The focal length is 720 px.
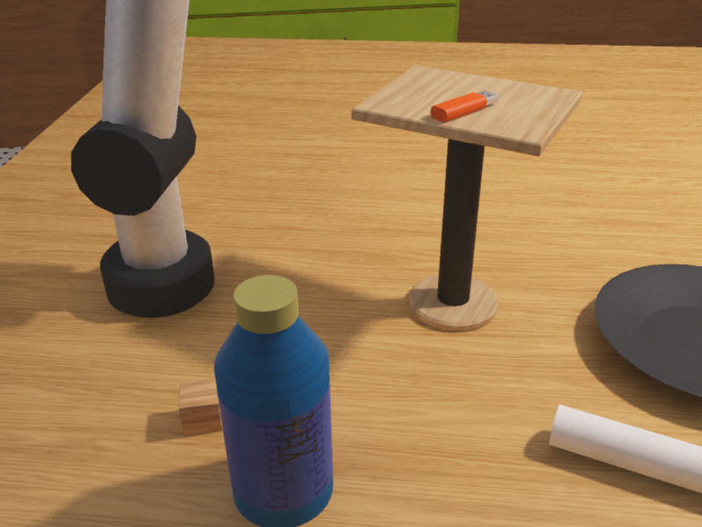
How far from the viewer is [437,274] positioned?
585 mm

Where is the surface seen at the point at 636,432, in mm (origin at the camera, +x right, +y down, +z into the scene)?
(165, 98, 416)

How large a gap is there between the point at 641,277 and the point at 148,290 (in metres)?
0.378

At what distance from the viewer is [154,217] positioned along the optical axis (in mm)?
524

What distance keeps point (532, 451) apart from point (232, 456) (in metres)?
0.183

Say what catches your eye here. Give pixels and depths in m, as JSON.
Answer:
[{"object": "block", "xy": [199, 407], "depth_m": 0.441}, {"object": "bottle", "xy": [275, 407], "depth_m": 0.344}, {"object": "plug", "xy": [462, 105], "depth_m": 0.442}]

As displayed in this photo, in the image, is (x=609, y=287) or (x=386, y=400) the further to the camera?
(x=609, y=287)

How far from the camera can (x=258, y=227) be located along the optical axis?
0.668 metres

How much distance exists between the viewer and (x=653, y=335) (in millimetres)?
523

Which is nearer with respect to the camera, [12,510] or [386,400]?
[12,510]

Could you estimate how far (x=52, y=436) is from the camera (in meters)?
0.452

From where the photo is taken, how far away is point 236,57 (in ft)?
3.595

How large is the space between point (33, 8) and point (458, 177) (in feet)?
8.295

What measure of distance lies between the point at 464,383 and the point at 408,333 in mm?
64

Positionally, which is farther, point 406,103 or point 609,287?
point 609,287

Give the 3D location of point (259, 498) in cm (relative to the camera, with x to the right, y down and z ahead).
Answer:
(-4.9, 12.4, 38.2)

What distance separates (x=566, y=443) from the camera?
42.6 cm

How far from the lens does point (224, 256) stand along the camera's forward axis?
62.7cm
